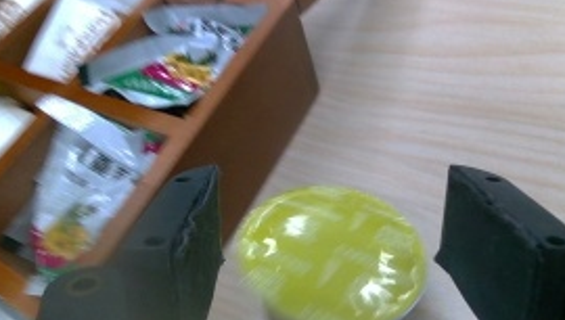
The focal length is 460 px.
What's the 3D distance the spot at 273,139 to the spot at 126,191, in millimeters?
About 61 mm

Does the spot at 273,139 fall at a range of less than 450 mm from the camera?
Yes

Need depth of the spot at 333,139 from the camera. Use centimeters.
About 19.2 cm

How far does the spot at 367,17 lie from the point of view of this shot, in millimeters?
About 230 mm

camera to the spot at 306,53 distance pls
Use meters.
About 0.188 m

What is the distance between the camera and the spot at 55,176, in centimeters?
About 16.5 cm

